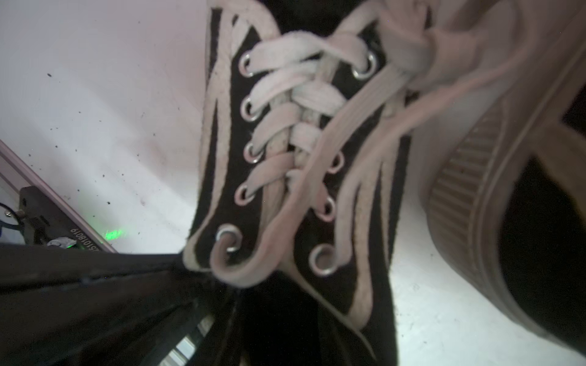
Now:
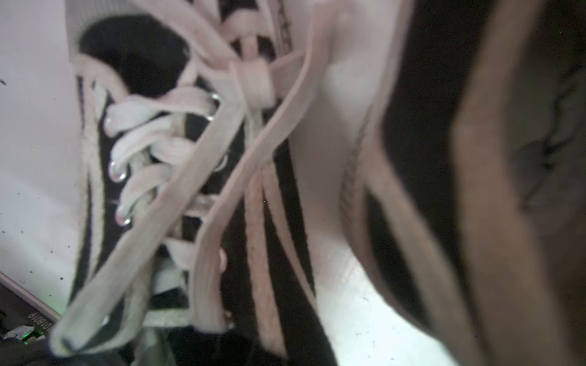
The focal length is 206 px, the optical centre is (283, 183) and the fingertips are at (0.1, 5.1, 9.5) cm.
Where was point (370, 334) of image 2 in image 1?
[410, 317]
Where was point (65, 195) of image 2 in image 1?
[135, 122]
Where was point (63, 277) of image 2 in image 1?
[111, 202]
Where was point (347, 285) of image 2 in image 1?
[397, 267]
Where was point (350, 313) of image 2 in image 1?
[397, 294]
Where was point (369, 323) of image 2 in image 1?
[412, 307]
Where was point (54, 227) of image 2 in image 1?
[115, 152]
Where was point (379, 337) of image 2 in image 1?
[418, 321]
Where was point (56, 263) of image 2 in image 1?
[106, 187]
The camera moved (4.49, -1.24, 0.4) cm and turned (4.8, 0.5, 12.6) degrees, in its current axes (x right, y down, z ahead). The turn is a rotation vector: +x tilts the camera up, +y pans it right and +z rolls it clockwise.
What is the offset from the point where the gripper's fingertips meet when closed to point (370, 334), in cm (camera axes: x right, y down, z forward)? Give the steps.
In image 1: (410, 317)
Lens distortion: small
With the camera's turn undone = (410, 317) rotated by (-4.8, -0.5, -12.6) degrees = (444, 309)
Disparity in x = 444 - 370 = 74 px
Pixels from centre = 444 - 283 = 161 px
Depth = (focal length * move right - pixels from centre * move ahead) / disparity = (206 * 4.49 - 161 * 0.4) / 74 = (924.94 - 64.4) / 74 = 860.54 / 74 = 11.6 cm
Right of the camera: about 4.9 cm
Down from the camera: about 8.0 cm
From the fingertips = (right, down, depth) - fingertips = (4.9, 8.0, 11.6) - (0.1, 5.1, 9.5) = (4.8, 2.9, 2.1) cm
Would the fingertips close on that exact spot? no
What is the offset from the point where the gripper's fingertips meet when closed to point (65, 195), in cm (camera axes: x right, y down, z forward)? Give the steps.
In image 1: (135, 122)
Lens distortion: small
With the camera's turn undone = (135, 122) rotated by (-4.8, -0.5, -12.6) degrees = (127, 173)
Disparity in x = 127 - 65 = 62 px
Pixels from centre = 127 - 283 = -156 px
Depth = (focal length * move right - pixels from centre * move ahead) / disparity = (206 * 4.49 - (-156) * 0.4) / 62 = (924.94 - (-62.4)) / 62 = 987.34 / 62 = 15.9 cm
Right of the camera = (x - centre x) * depth / focal length = (65 - 283) * 15.9 / 206 = -16.8 cm
Down from the camera = (y - centre y) * depth / focal length = (195 - 183) * 15.9 / 206 = 0.9 cm
From the fingertips = (right, down, depth) - fingertips = (-16.8, 0.9, 15.9) - (0.1, 5.1, 9.5) = (-16.9, -4.2, 6.4) cm
Would the fingertips close on that exact spot? no
